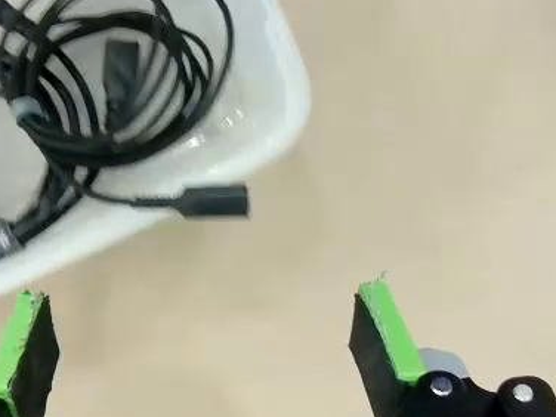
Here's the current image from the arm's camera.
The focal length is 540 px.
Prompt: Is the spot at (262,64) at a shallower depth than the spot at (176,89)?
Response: yep

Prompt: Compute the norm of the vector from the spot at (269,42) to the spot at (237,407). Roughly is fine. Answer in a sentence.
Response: The straight-line distance between the spot at (269,42) and the spot at (237,407) is 11 inches.

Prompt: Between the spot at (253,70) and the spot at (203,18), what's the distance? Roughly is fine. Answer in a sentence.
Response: The actual distance between the spot at (253,70) and the spot at (203,18) is close to 3 inches.

